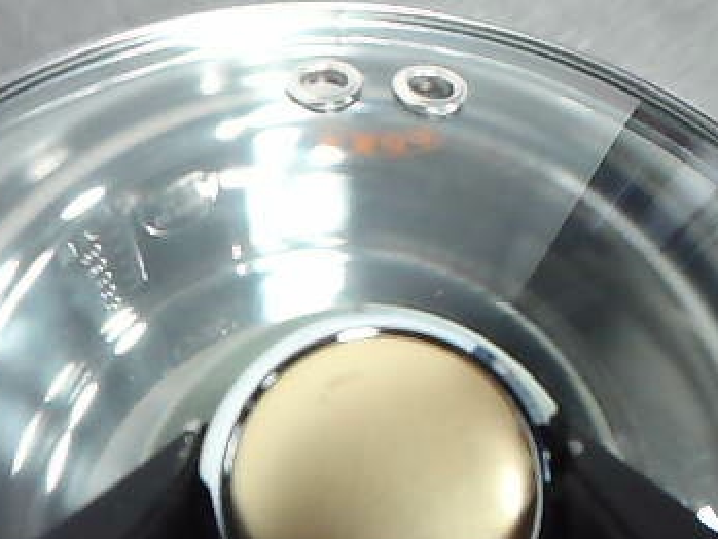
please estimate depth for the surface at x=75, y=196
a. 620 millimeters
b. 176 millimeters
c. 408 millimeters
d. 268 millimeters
b.
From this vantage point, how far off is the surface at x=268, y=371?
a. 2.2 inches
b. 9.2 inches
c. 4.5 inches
c.
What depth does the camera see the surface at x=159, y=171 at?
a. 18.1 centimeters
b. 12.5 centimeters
a.
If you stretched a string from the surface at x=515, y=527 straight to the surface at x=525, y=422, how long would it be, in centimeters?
1.3 centimeters.
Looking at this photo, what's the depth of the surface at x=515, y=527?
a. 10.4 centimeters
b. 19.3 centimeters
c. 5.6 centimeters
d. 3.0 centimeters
a.
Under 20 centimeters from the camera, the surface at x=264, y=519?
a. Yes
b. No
a.
